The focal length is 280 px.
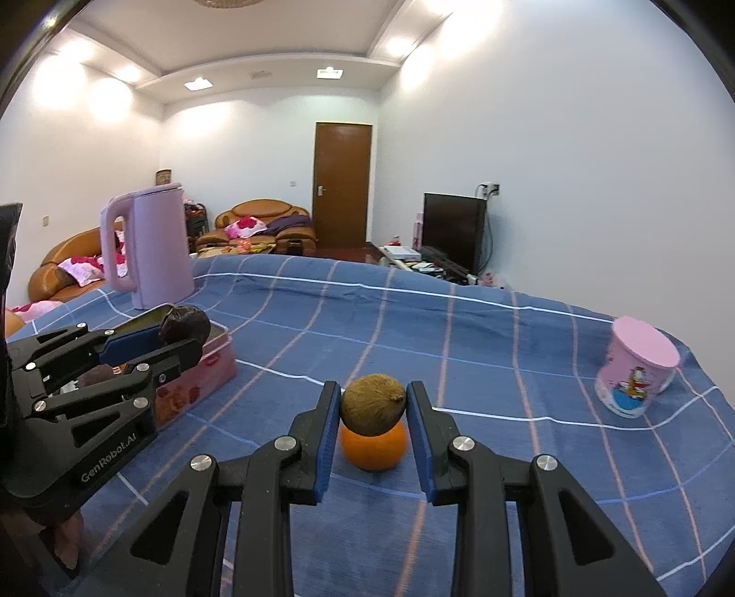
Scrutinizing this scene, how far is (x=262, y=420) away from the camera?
0.694 feet

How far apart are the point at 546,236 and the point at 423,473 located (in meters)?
1.37

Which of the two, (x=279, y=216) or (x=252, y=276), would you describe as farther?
(x=279, y=216)

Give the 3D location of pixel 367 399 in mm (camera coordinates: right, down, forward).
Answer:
(-1, 33, 109)

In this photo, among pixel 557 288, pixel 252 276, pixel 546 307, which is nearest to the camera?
pixel 546 307

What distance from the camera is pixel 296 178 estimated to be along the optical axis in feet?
12.46

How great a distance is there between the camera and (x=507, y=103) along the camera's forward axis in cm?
113.5

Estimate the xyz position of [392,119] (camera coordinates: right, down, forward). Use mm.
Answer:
(290, -2573, 3031)

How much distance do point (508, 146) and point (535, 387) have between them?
1.53 metres

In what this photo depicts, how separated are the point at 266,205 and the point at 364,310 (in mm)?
3870

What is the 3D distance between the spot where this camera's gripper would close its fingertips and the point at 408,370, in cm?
17.1

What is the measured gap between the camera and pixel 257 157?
3.50 meters

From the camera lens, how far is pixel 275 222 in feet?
10.85

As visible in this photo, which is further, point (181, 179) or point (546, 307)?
point (181, 179)

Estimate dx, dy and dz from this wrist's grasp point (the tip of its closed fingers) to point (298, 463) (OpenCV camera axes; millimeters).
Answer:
(-22, 6, -57)

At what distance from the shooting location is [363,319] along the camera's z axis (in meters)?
0.37

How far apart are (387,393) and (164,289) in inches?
18.88

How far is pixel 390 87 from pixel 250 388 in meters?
4.31

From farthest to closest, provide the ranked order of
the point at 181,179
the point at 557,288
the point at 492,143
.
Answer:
the point at 181,179
the point at 492,143
the point at 557,288

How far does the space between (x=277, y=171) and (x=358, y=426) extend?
4.42 m

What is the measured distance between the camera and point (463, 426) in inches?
8.54

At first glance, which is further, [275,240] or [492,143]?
[275,240]

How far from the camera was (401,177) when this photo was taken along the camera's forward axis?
2960 millimetres

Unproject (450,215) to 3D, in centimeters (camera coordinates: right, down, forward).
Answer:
(51.8, -65.1, 169.8)

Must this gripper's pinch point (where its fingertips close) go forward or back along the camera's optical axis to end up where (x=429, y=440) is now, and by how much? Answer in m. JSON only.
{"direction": "back", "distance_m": 0.050}

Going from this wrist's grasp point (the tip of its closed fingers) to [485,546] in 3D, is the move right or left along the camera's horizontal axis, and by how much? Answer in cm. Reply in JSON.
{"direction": "right", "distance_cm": 2.2}

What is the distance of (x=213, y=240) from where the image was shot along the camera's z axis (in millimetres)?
2994
